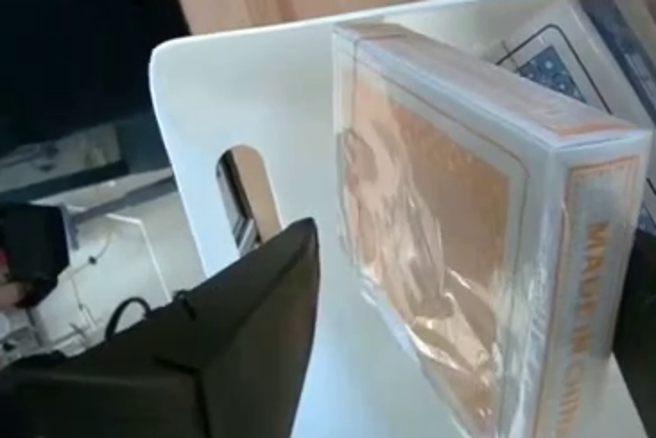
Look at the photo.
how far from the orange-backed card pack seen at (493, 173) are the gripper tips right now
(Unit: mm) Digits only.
25

